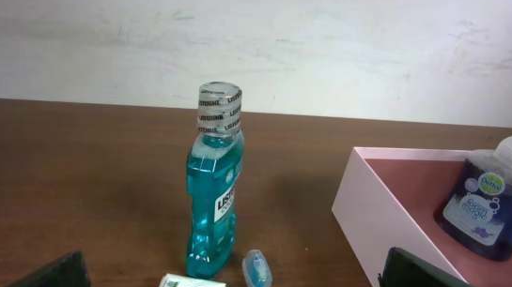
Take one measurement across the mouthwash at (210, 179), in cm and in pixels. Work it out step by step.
Physical size ≈ 4.0 cm
Opposite edges: (186, 177), (235, 182)
Apparent size = √((235 - 186)² + (182 - 177)²) = 49 px
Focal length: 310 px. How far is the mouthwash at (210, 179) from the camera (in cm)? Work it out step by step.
Depth = focal length · physical size / apparent size = 310 · 4.0 / 49 = 25.3 cm
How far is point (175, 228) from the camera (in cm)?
33.5
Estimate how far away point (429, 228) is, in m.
0.374
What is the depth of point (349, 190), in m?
0.341
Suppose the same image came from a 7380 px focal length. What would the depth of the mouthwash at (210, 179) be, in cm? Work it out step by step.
Depth = focal length · physical size / apparent size = 7380 · 4.0 / 49 = 602.4 cm
